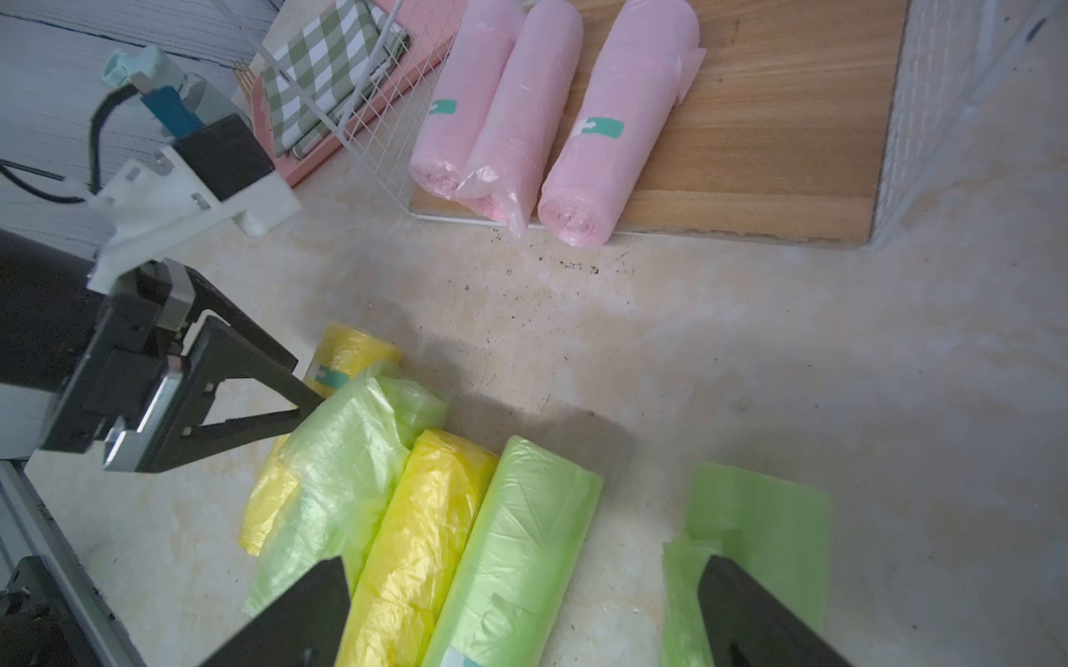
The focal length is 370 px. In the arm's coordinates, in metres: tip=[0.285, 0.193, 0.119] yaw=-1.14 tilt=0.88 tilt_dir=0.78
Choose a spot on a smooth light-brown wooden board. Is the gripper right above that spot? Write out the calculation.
Smooth light-brown wooden board: at (765, 158)
Going straight down, the gripper lands at: (609, 535)
Offset right in the image ≈ 0.098 m
Offset up in the image ≈ 0.177 m
Image right, in the arm's axes = (cos(yaw), sin(yaw)) = (cos(-1.14), sin(-1.14)) = (0.418, -0.909)
Image up, in the arm's axes = (-sin(yaw), cos(yaw)) = (0.909, 0.418)
Move = offset right * image right + offset up * image up = 0.098 * (0.418, -0.909) + 0.177 * (0.909, 0.418) = (0.202, -0.015) m
Goal = tip + move = (0.285, 0.193) + (0.202, -0.015) = (0.487, 0.178) m
Length of the move = sqrt(0.202^2 + (-0.015)^2) = 0.203 m
Lined up (within 0.02 m)? 0.203 >= 0.02, so no
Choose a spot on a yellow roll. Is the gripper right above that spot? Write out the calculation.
Yellow roll: at (417, 549)
Going straight down, the gripper lands at: (609, 535)
Offset right in the image ≈ -0.081 m
Offset up in the image ≈ -0.007 m
Image right, in the arm's axes = (cos(yaw), sin(yaw)) = (cos(-1.14), sin(-1.14)) = (0.418, -0.909)
Image up, in the arm's axes = (-sin(yaw), cos(yaw)) = (0.909, 0.418)
Move = offset right * image right + offset up * image up = -0.081 * (0.418, -0.909) + (-0.007) * (0.909, 0.418) = (-0.040, 0.071) m
Goal = tip + move = (0.285, 0.193) + (-0.040, 0.071) = (0.245, 0.264) m
Length of the move = sqrt((-0.040)^2 + 0.071^2) = 0.081 m
Lined up (within 0.02 m)? 0.081 >= 0.02, so no
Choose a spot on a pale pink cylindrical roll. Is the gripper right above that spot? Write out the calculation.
Pale pink cylindrical roll: at (647, 65)
Going straight down, the gripper lands at: (609, 535)
Offset right in the image ≈ 0.044 m
Offset up in the image ≈ 0.216 m
Image right, in the arm's axes = (cos(yaw), sin(yaw)) = (cos(-1.14), sin(-1.14)) = (0.418, -0.909)
Image up, in the arm's axes = (-sin(yaw), cos(yaw)) = (0.909, 0.418)
Move = offset right * image right + offset up * image up = 0.044 * (0.418, -0.909) + 0.216 * (0.909, 0.418) = (0.215, 0.050) m
Goal = tip + move = (0.285, 0.193) + (0.215, 0.050) = (0.500, 0.243) m
Length of the move = sqrt(0.215^2 + 0.050^2) = 0.221 m
Lined up (within 0.02 m)? 0.221 >= 0.02, so no
